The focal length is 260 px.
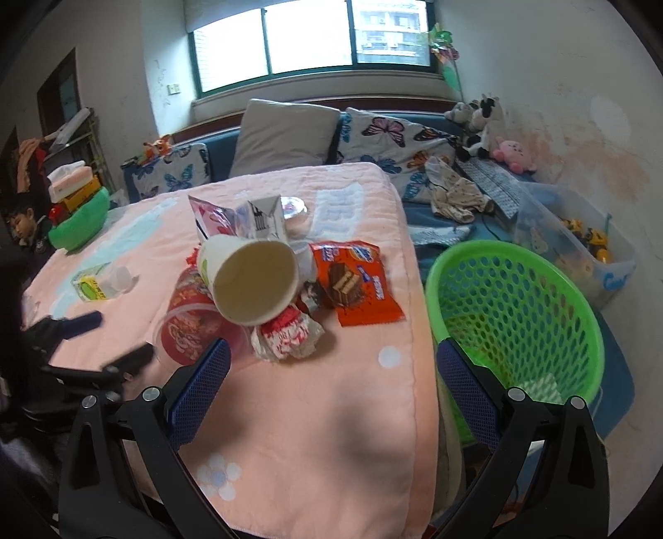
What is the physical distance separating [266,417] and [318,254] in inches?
6.73

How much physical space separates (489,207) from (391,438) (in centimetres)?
105.1

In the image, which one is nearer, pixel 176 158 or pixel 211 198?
pixel 211 198

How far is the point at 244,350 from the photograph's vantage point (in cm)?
24.0

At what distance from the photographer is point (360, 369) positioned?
0.22 m

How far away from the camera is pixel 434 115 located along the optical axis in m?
1.16

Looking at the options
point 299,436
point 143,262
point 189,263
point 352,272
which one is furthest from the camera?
point 143,262

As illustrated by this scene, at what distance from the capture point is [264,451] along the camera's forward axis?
162 millimetres

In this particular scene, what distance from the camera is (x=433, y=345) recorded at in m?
0.23

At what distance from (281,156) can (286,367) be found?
44.43 inches

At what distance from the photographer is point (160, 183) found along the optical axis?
119.6 centimetres

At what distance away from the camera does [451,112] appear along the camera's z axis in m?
1.10

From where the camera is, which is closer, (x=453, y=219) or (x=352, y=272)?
(x=352, y=272)

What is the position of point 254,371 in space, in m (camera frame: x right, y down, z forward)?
(-0.075, 0.099, 0.222)

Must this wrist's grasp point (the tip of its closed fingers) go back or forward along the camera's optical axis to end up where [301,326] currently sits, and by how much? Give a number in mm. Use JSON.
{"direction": "forward", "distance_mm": 76}

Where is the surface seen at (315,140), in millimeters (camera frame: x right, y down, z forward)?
(-91, -623, 1145)

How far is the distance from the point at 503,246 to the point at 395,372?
0.26 meters

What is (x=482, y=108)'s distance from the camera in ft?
3.01

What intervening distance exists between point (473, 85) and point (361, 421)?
170.8cm

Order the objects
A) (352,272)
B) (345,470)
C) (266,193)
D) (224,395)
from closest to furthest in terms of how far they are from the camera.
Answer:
(345,470)
(224,395)
(352,272)
(266,193)

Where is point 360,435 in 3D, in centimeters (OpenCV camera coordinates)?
(2.1, 13.3, 17.0)

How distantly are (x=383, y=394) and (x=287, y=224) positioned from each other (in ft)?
1.00

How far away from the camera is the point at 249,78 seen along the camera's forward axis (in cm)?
162.6

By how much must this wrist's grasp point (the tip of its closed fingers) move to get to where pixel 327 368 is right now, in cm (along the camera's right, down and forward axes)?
(-0.7, 5.6, 9.2)

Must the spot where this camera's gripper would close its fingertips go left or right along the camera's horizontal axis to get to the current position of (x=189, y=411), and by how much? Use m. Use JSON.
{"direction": "left", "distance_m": 0.050}

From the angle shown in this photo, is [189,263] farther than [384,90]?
No

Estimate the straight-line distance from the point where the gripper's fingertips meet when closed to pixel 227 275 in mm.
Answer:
93
